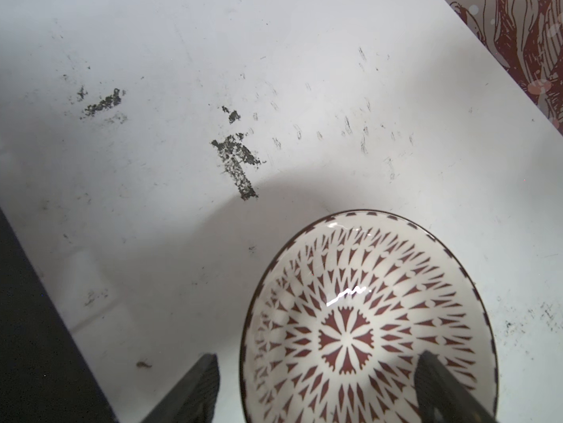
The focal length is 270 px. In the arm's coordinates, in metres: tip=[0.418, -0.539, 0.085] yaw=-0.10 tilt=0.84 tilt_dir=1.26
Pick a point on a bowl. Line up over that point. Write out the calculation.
Bowl: at (347, 308)
Where the gripper would land: (290, 348)
Error right in the image ≈ 0.033 m
Error up in the image ≈ 0.018 m
Image right, in the arm's axes = (cos(yaw), sin(yaw)) = (cos(-0.10), sin(-0.10)) = (0.995, -0.100)
Image up, in the arm's axes = (-sin(yaw), cos(yaw)) = (0.100, 0.995)
Move = error right * image right + error up * image up = 0.033 * (0.995, -0.100) + 0.018 * (0.100, 0.995) = (0.035, 0.015) m
Goal = tip + move = (0.418, -0.539) + (0.035, 0.015) = (0.453, -0.524) m
Length of the move = sqrt(0.035^2 + 0.015^2) = 0.038 m
Lined up before moving (within 0.02 m)? 0.038 >= 0.02, so no
